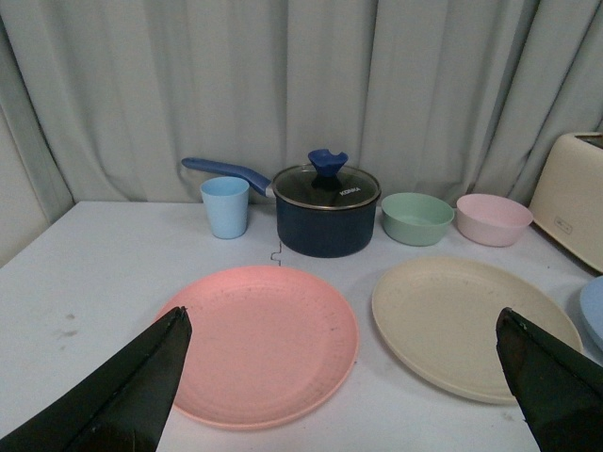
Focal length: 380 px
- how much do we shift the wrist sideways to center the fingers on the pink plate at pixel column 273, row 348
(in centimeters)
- left: 3.9 cm
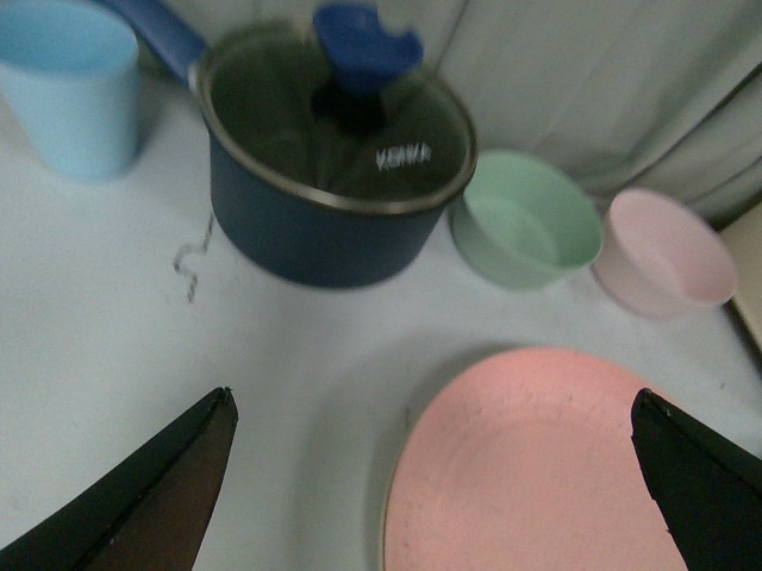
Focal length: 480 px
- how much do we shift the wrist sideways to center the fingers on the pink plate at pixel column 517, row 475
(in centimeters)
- right: 7.0 cm
